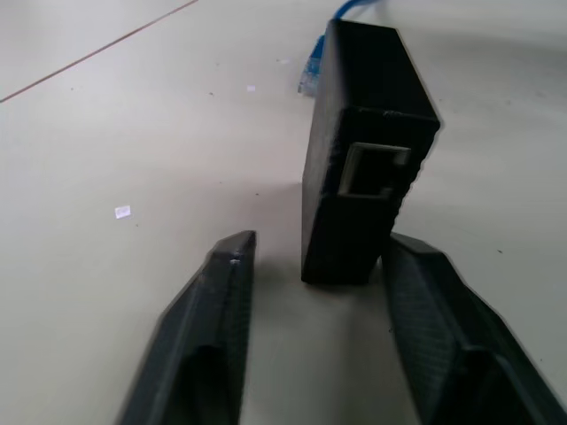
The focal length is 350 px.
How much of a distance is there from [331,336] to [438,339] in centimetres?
3.0

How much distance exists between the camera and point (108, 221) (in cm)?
11.3

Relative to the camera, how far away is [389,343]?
0.088 m

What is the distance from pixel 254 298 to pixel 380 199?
0.043 meters

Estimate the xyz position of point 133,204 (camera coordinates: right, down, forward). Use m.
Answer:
(-0.051, -0.003, 0.118)

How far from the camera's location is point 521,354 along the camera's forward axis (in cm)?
6.2

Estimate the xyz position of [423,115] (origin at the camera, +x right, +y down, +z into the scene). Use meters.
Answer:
(0.027, -0.019, 0.069)

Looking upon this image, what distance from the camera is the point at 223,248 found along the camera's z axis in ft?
0.281

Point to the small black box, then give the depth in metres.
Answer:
(368, 150), 0.072 metres

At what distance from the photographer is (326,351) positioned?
8.6 cm

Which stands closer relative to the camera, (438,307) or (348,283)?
(438,307)

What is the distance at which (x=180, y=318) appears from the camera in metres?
0.064

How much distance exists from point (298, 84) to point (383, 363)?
5.38 inches

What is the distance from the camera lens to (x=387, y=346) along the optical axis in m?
0.087

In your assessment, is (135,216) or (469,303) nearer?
(469,303)

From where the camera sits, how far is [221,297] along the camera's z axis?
0.217 ft

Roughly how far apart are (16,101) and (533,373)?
21.2 centimetres

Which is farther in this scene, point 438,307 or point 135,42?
point 135,42
